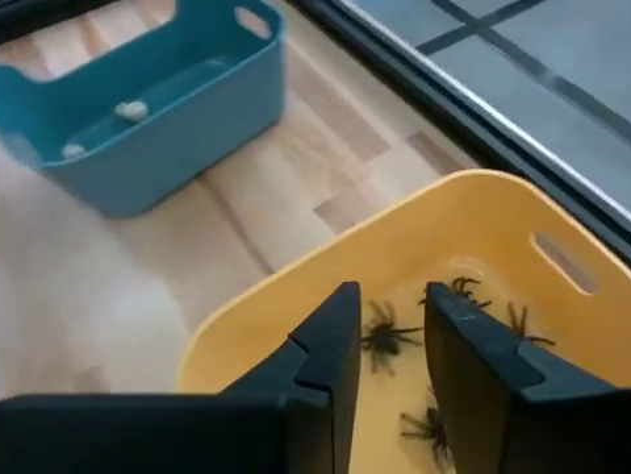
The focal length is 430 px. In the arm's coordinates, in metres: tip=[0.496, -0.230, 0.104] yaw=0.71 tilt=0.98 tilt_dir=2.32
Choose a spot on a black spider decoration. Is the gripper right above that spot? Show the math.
Black spider decoration: pixel (429, 427)
Where the gripper would land: (397, 399)
Offset right in the image: about 0.012 m
Offset up in the image: about -0.012 m
Image right, in the arm's axes = (cos(yaw), sin(yaw)) = (cos(0.71), sin(0.71)) = (0.758, 0.652)
Image up, in the arm's axes = (-sin(yaw), cos(yaw)) = (-0.652, 0.758)
Move = offset right * image right + offset up * image up = 0.012 * (0.758, 0.652) + (-0.012) * (-0.652, 0.758) = (0.017, -0.001) m
Target = tip + move = (0.496, -0.230) + (0.017, -0.001) = (0.513, -0.231) m
Distance to move = sqrt(0.017^2 + (-0.001)^2) = 0.017 m
Lined up (within 0.02 m)? 0.017 < 0.02, so yes
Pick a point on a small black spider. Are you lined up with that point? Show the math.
Small black spider: pixel (381, 342)
Where the gripper would land: (397, 399)
Offset right in the image: about -0.006 m
Offset up in the image: about 0.024 m
Image right, in the arm's axes = (cos(yaw), sin(yaw)) = (cos(0.71), sin(0.71)) = (0.758, 0.652)
Image up, in the arm's axes = (-sin(yaw), cos(yaw)) = (-0.652, 0.758)
Move = offset right * image right + offset up * image up = -0.006 * (0.758, 0.652) + 0.024 * (-0.652, 0.758) = (-0.020, 0.014) m
Target = tip + move = (0.496, -0.230) + (-0.020, 0.014) = (0.476, -0.216) m
Distance to move = sqrt((-0.020)^2 + 0.014^2) = 0.024 m
Lined up (within 0.02 m)? 0.024 >= 0.02, so no
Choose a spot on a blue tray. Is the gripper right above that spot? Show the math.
Blue tray: pixel (200, 67)
Where the gripper would land: (397, 399)
Offset right in the image: about -0.128 m
Offset up in the image: about 0.222 m
Image right, in the arm's axes = (cos(yaw), sin(yaw)) = (cos(0.71), sin(0.71)) = (0.758, 0.652)
Image up, in the arm's axes = (-sin(yaw), cos(yaw)) = (-0.652, 0.758)
Move = offset right * image right + offset up * image up = -0.128 * (0.758, 0.652) + 0.222 * (-0.652, 0.758) = (-0.242, 0.085) m
Target = tip + move = (0.496, -0.230) + (-0.242, 0.085) = (0.254, -0.145) m
Distance to move = sqrt((-0.242)^2 + 0.085^2) = 0.256 m
Lined up (within 0.02 m)? 0.256 >= 0.02, so no
